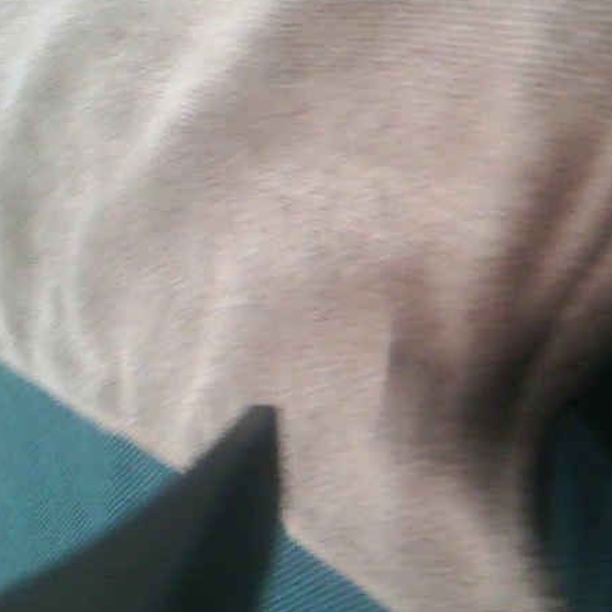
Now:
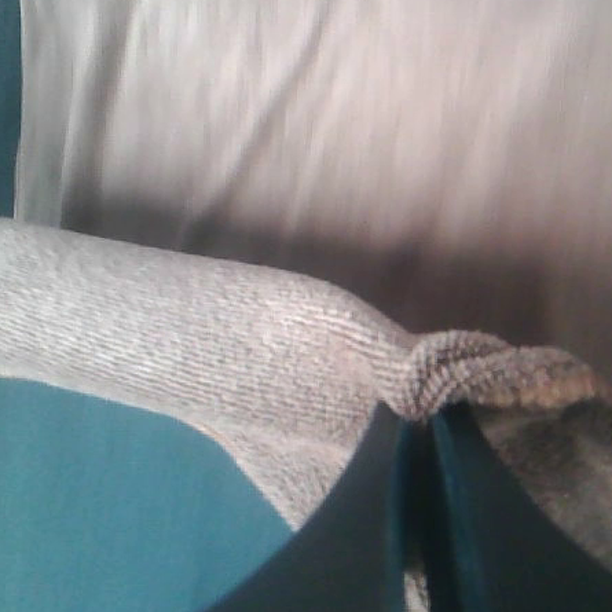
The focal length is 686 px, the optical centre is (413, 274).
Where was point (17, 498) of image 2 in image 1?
out of view
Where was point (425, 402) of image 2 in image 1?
moved
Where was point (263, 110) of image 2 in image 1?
out of view
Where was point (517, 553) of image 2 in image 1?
on the gripper
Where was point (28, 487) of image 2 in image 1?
out of view
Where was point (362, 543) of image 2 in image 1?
on the gripper
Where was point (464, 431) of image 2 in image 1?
on the gripper
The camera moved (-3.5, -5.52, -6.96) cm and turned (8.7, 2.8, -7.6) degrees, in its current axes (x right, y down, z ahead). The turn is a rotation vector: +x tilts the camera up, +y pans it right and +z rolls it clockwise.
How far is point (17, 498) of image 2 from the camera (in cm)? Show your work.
Same point in image 1: out of view, so can't triangulate
Depth by eye ≈ 33.3 cm
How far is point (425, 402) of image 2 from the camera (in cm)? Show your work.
Same point in image 1: it moved, so can't triangulate
Depth by eye ≈ 11.0 cm
